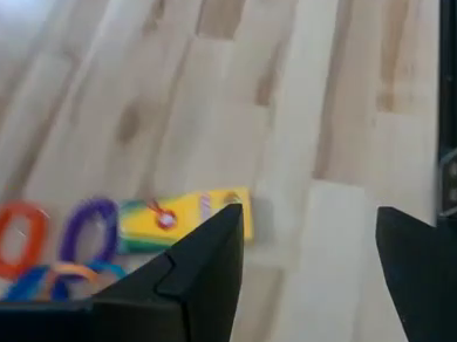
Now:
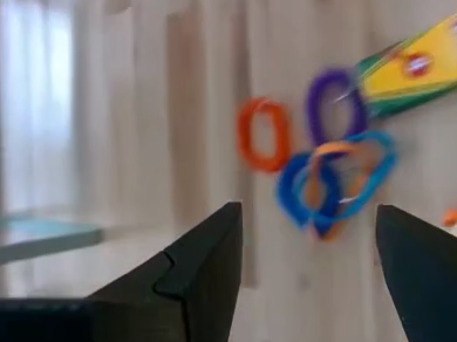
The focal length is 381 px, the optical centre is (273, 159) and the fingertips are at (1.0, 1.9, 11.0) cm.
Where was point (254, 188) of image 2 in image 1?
out of view
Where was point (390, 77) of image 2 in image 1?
[144, 223]
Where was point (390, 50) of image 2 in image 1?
[153, 202]
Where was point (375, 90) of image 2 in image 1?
[128, 229]
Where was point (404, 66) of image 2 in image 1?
[158, 217]
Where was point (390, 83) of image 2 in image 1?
[142, 227]
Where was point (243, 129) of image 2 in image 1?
out of view
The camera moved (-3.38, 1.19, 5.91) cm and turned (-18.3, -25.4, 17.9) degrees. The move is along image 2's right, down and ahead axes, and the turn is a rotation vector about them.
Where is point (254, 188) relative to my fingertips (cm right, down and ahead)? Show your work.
Same point in image 1: out of view, so can't triangulate
Estimated depth ≈ 29.1 cm
Right of the camera = (x - centre x) · depth / focal length = (254 - 273) · 29.1 / 381 = -1.5 cm
Down from the camera = (y - centre y) · depth / focal length = (188 - 159) · 29.1 / 381 = 2.2 cm
From the fingertips = (right, down, depth) - fingertips = (-1.5, 2.2, 29.1) - (1.0, 1.9, 11.0) = (-2.5, 0.3, 18.1) cm
Between the fingers? no
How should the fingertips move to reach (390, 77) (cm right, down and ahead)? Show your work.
Same point in image 1: (144, 223)
Lens distortion: small
With the camera's turn undone = (144, 223) rotated by (18.3, 25.4, -17.9) degrees = (322, 109)
Parallax in x = 322 - 390 = -68 px
Pixels from centre = 322 - 273 = 49 px
Depth = (focal length · move right - pixels from centre · move ahead) / parallax = (381 · (-3.38) - 49 · 5.91) / (-68) = (-1287.78 - 289.59) / (-68) = -1577.37 / (-68) = 23.2 cm
Right of the camera = (x - centre x) · depth / focal length = (390 - 273) · 23.2 / 381 = 7.1 cm
Down from the camera = (y - centre y) · depth / focal length = (77 - 159) · 23.2 / 381 = -5.0 cm
From the fingertips = (right, down, depth) - fingertips = (7.1, -5.0, 23.2) - (1.0, 1.9, 11.0) = (6.1, -6.9, 12.2) cm
Between the fingers? no
